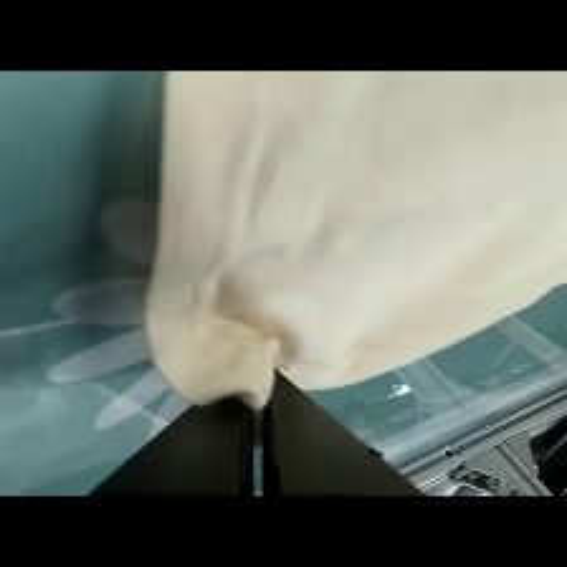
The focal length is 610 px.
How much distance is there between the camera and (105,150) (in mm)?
95

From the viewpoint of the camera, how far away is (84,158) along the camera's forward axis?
0.095 meters
